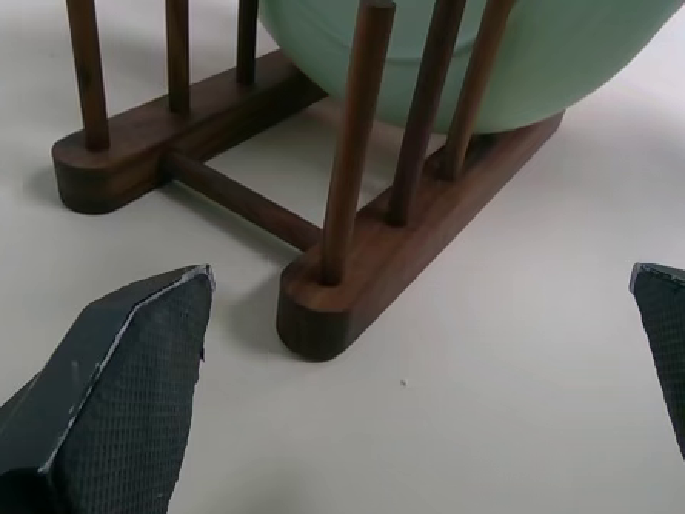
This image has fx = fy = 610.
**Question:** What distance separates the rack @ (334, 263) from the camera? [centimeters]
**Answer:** 16.2 centimeters

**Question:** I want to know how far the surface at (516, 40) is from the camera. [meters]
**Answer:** 0.188 meters

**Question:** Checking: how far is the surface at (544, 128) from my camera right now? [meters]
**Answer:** 0.275 meters

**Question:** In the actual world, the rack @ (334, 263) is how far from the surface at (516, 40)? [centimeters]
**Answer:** 9.5 centimeters

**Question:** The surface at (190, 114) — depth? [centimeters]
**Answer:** 22.6 centimeters

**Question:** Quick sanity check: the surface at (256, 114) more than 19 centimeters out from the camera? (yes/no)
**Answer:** yes

